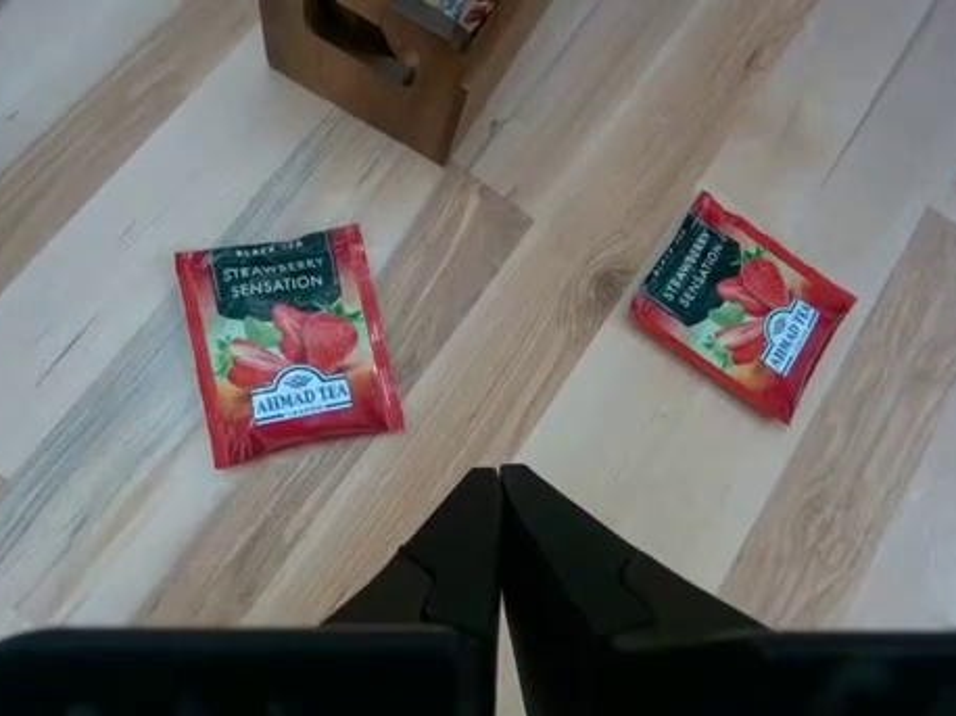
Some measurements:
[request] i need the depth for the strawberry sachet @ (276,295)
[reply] Close to 23.2 centimeters.
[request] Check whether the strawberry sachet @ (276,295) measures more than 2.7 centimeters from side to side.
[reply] yep
